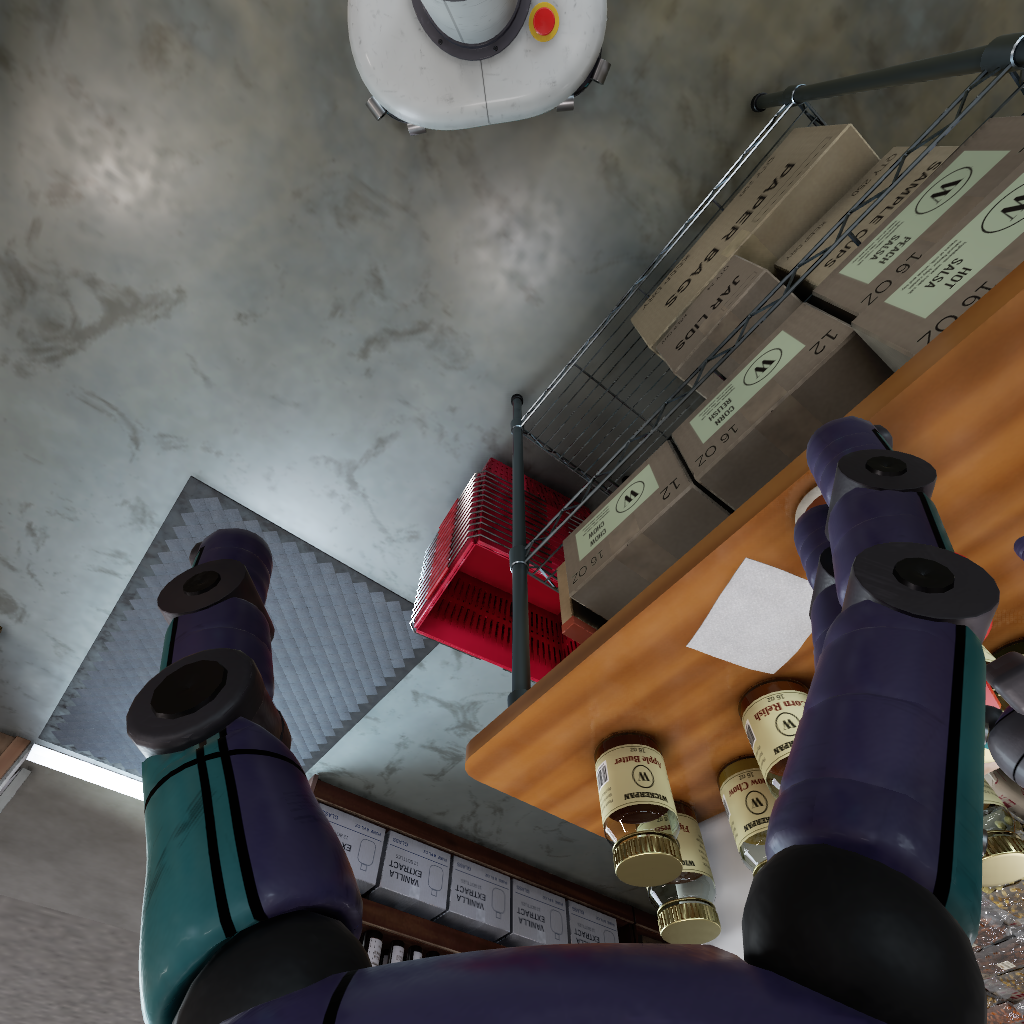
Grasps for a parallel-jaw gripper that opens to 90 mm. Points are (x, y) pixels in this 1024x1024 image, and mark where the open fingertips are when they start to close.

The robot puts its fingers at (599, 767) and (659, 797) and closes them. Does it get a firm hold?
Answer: No

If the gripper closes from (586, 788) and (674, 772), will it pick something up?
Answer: Yes

